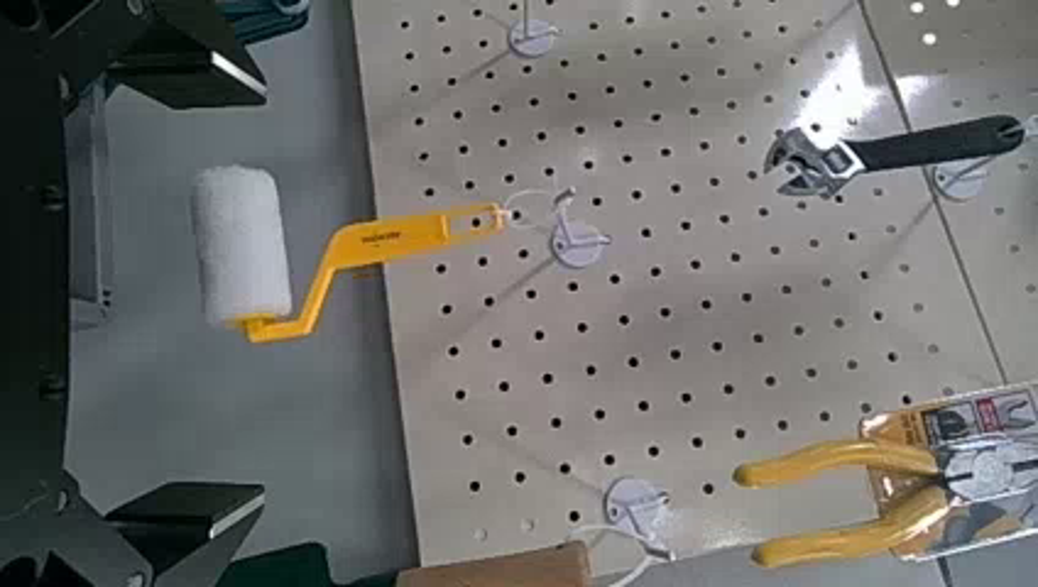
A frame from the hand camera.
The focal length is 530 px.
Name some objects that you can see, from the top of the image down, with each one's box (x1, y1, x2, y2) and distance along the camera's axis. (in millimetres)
white pegboard hook: [509, 0, 561, 59]; 409 mm
white pegboard hook: [930, 115, 1038, 203]; 382 mm
yellow paint roller: [193, 166, 504, 342]; 264 mm
white pegboard hook: [548, 188, 612, 269]; 369 mm
yellow handled pliers: [734, 435, 1038, 567]; 262 mm
white pegboard hook: [605, 477, 676, 560]; 331 mm

